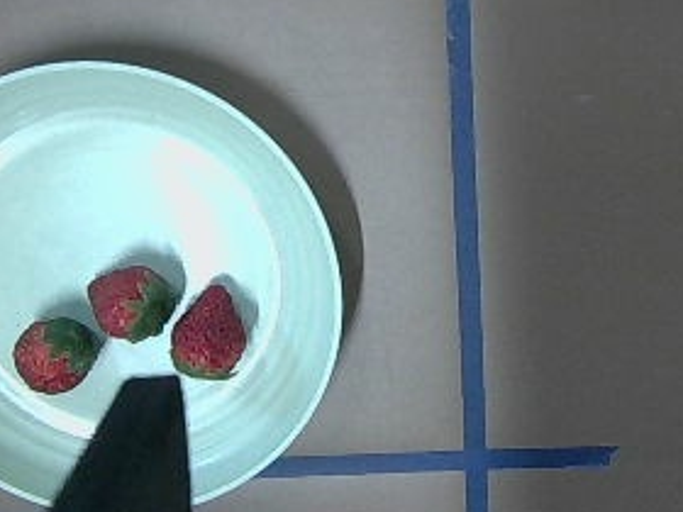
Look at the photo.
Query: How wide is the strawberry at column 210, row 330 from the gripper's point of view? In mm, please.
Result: 28
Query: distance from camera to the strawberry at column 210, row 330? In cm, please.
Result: 47.0
